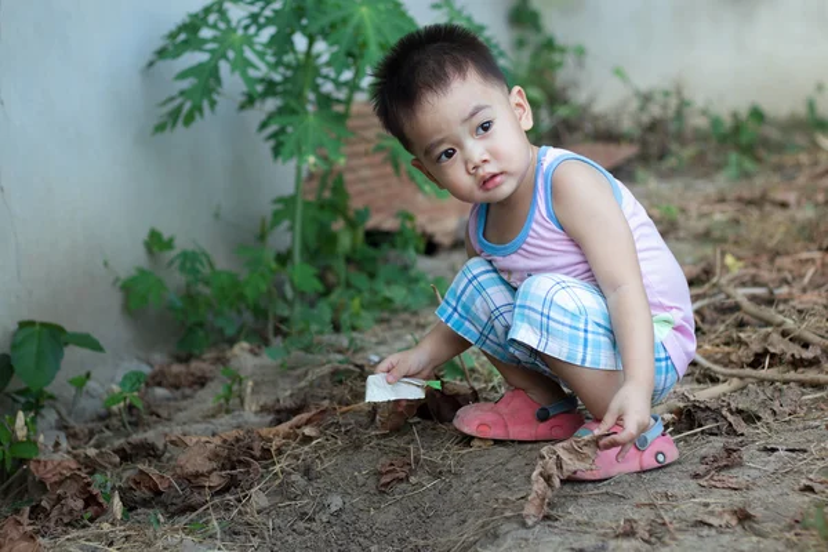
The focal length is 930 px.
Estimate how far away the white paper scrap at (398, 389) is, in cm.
229.8
